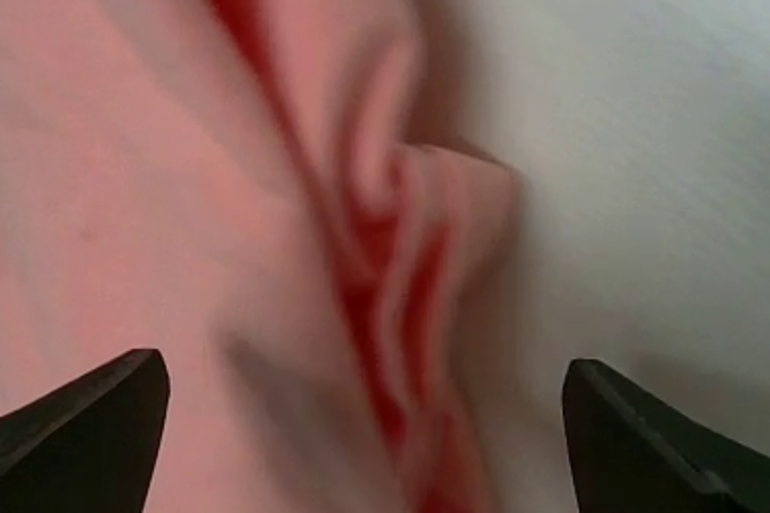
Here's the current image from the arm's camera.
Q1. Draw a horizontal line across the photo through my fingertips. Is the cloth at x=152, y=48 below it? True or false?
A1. False.

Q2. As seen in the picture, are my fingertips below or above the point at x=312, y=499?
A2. Above.

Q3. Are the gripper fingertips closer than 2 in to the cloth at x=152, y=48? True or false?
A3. False.

